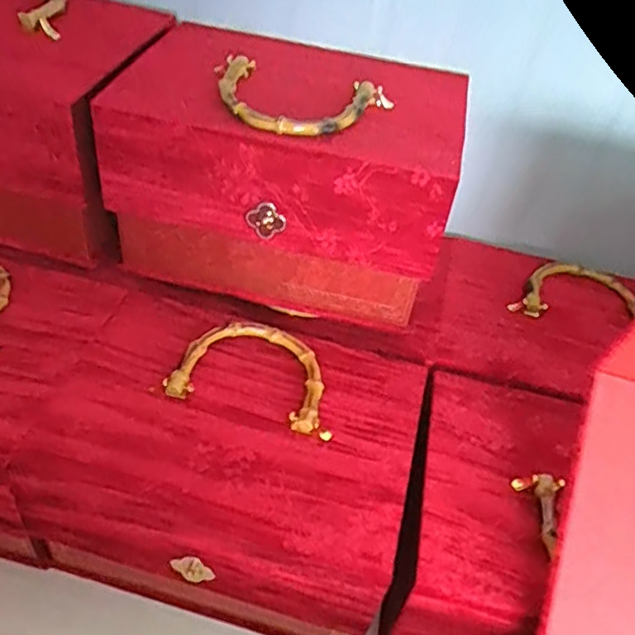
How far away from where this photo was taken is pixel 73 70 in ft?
1.792

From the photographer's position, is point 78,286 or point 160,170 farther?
point 78,286

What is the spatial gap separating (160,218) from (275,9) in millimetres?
406

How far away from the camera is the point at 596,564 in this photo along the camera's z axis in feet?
1.413

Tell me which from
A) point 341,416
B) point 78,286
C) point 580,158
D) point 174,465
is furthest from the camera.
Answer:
point 580,158

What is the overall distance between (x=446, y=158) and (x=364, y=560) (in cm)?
32.3

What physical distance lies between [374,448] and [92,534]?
24.2 cm

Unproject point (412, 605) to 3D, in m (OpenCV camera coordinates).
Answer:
(0.069, 0.210, 0.460)

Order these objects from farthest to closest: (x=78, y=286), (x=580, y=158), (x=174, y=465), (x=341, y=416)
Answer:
(x=580, y=158), (x=78, y=286), (x=341, y=416), (x=174, y=465)

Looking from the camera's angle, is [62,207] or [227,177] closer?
[227,177]

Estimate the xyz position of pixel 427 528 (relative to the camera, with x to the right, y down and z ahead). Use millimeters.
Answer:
(83, 160, 478)

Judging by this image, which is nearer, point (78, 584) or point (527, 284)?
point (78, 584)

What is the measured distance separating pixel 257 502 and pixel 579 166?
0.487 meters

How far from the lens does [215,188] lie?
0.544 meters

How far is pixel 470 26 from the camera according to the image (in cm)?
61.5

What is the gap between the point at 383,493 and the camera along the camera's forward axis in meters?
0.496

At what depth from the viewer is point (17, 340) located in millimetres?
556

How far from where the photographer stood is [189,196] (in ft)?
1.827

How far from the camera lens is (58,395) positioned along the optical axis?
1.714ft

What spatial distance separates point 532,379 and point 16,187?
1.672 ft

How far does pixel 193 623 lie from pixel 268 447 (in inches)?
7.20

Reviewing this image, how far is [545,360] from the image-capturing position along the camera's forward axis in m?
0.632

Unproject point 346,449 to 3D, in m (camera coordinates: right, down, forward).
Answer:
(0.024, 0.110, 0.526)
